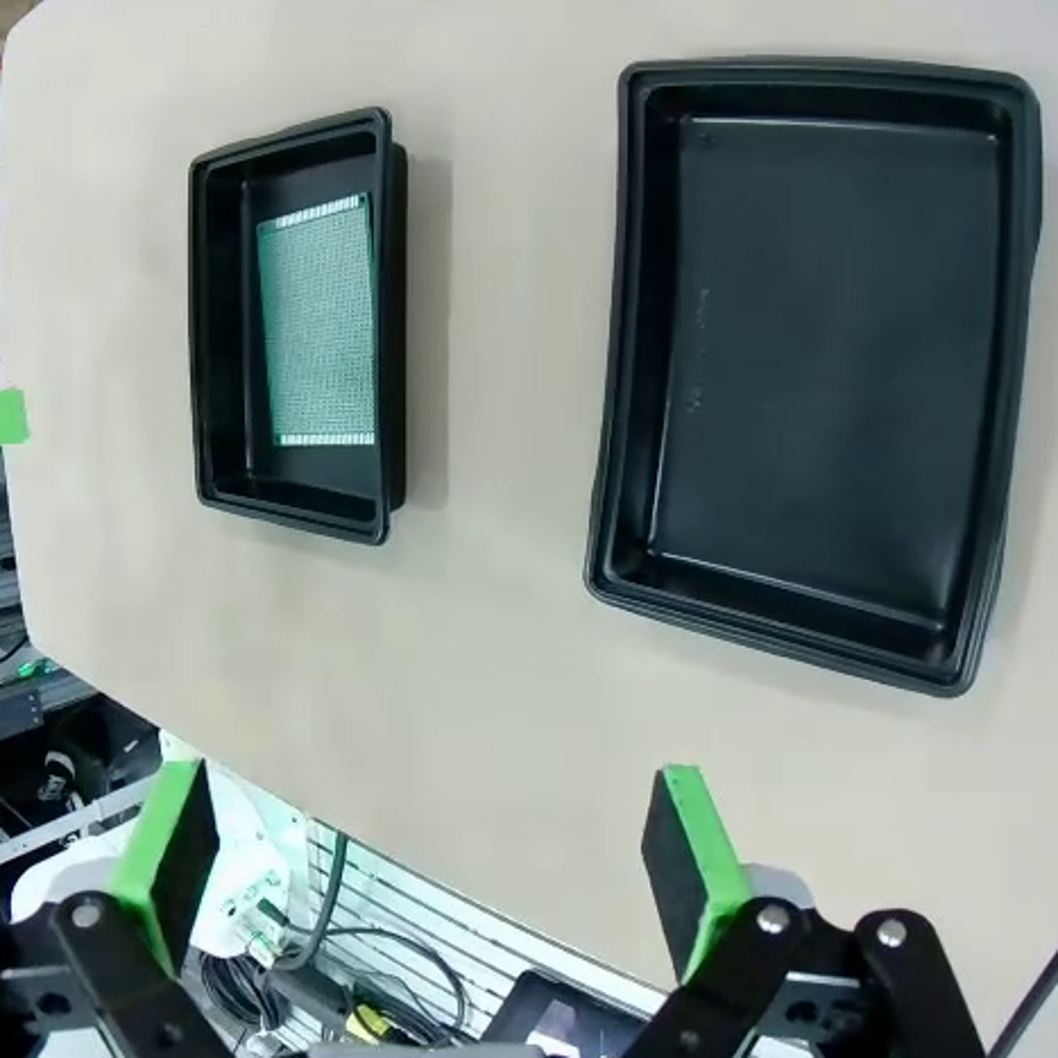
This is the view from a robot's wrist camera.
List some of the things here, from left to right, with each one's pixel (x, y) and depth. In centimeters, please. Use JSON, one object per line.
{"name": "green perforated circuit board", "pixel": [316, 266], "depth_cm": 38.0}
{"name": "black plastic tray", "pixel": [343, 492], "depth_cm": 39.9}
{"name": "black plastic tray", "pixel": [823, 268], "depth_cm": 23.2}

